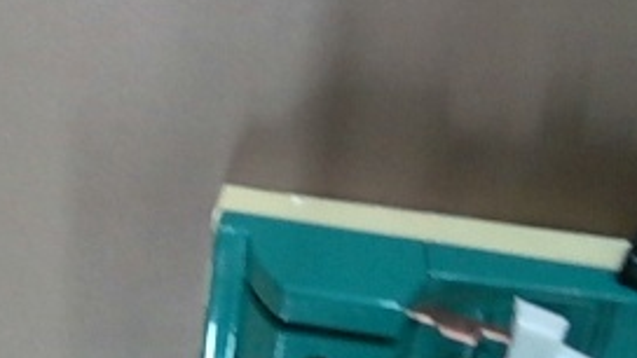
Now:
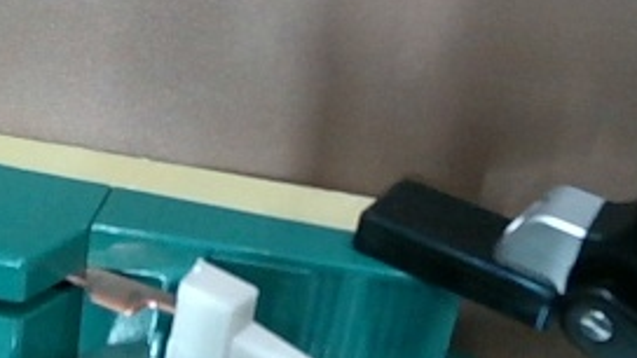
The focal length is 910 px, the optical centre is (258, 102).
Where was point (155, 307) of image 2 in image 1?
[485, 335]
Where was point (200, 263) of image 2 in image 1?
[518, 301]
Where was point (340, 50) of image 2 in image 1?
[591, 127]
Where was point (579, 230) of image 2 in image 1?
out of view
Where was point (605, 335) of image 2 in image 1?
out of view
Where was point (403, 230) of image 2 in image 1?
out of view
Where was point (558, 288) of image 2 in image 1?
out of view
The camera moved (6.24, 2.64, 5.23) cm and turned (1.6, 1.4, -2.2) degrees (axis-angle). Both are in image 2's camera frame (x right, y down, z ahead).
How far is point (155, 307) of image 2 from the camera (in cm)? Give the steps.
Match in image 1: (485, 335)
Lens distortion: small
With the camera's turn undone = (485, 335) rotated by (-1.6, -1.4, 2.2) degrees = (454, 369)
Shift in x = 454 - 155 = 299 px
Pixels from centre = 454 - 258 = 196 px
Depth = (focal length * move right - pixels from centre * move ahead) / shift = (910 * 6.24 - 196 * 5.23) / 299 = (5678.4 - 1025.08) / 299 = 4653.32 / 299 = 15.6 cm
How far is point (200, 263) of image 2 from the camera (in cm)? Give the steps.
Match in image 1: (518, 301)
Lens distortion: small
With the camera's turn undone = (518, 301) rotated by (-1.6, -1.4, 2.2) degrees = (487, 336)
Shift in x = 487 - 200 = 287 px
Pixels from centre = 487 - 258 = 229 px
Depth = (focal length * move right - pixels from centre * move ahead) / shift = (910 * 6.24 - 229 * 5.23) / 287 = (5678.4 - 1197.67) / 287 = 4480.73 / 287 = 15.6 cm
